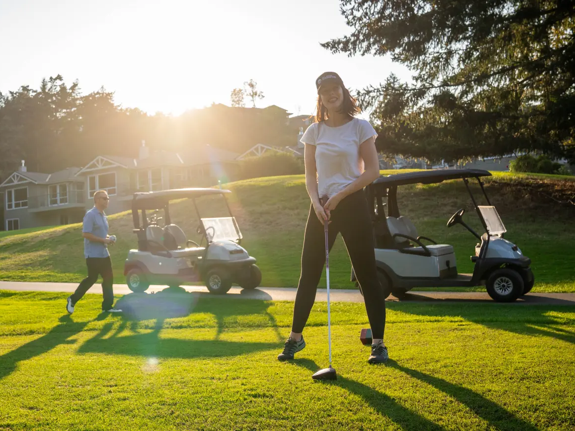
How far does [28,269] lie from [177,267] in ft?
32.7

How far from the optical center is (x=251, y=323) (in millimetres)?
7898

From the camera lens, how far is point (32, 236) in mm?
27776

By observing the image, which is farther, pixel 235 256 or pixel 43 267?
pixel 43 267

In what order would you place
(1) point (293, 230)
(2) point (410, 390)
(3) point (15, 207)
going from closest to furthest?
(2) point (410, 390)
(1) point (293, 230)
(3) point (15, 207)

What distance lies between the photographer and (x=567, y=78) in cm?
2001

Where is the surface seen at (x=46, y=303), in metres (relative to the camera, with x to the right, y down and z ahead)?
(-4.68, 1.71, 12.01)

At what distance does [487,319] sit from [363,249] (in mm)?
3692

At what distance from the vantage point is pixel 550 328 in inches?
267

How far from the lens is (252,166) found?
4107cm

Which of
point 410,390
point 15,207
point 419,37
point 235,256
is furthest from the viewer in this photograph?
point 15,207

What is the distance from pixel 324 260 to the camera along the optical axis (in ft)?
15.7

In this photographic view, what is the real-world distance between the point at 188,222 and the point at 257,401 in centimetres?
2234

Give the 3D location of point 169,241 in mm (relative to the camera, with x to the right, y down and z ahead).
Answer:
(-2485, 547, 13297)

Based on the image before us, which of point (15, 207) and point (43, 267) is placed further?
point (15, 207)

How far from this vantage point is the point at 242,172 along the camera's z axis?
138 feet

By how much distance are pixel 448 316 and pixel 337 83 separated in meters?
4.77

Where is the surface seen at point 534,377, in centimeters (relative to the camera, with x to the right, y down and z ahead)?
(146, 97, 400)

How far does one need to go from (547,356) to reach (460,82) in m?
17.2

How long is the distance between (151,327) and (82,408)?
429cm

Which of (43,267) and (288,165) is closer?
(43,267)

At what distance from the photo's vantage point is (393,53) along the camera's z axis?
20577mm

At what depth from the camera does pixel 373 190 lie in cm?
1130
